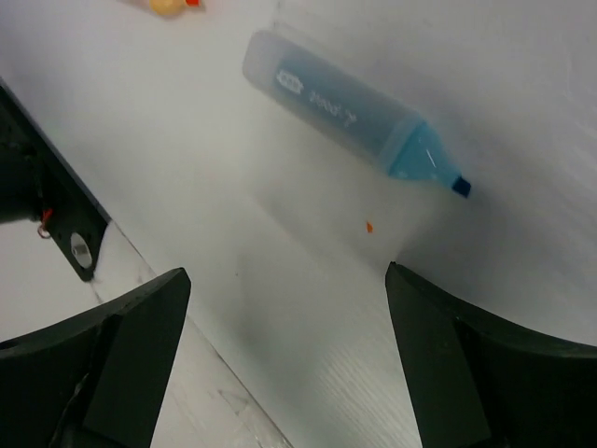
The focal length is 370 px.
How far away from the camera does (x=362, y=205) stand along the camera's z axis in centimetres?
15.1

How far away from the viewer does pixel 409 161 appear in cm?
12.4

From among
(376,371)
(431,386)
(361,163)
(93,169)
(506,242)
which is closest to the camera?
(431,386)

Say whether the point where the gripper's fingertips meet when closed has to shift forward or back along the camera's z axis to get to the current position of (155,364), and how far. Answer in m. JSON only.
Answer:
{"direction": "back", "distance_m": 0.034}

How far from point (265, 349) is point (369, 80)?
0.500ft

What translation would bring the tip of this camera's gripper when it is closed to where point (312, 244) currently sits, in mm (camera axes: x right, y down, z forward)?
(11, -11, 22)

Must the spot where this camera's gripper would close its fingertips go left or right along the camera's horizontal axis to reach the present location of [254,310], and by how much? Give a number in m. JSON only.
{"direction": "left", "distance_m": 0.021}

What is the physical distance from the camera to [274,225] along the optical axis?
18.2 centimetres

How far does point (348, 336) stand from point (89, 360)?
0.12 m

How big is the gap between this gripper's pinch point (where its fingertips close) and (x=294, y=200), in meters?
0.04

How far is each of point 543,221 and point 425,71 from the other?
62 mm

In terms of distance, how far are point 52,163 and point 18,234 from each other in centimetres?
20.0

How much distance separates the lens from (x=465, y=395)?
80 mm

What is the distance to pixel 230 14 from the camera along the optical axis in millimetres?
165

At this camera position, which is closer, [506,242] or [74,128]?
[506,242]

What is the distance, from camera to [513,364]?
6.2cm

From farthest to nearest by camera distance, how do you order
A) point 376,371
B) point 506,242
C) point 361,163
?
point 376,371, point 361,163, point 506,242

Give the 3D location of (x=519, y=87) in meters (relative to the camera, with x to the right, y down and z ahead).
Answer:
(0.066, -0.042, 0.109)

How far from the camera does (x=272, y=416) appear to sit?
22.3 centimetres

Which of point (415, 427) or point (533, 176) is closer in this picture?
point (533, 176)

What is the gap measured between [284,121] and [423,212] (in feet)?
0.23

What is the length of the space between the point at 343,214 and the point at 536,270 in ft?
0.24

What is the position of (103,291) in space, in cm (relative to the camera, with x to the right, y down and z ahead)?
(-17.3, 5.7, 32.1)

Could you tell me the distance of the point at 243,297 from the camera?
0.21 m

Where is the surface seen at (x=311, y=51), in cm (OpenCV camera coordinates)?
(0.4, -7.0, 14.6)

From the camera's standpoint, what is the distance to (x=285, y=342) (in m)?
0.20

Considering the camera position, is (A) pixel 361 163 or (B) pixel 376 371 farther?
(B) pixel 376 371
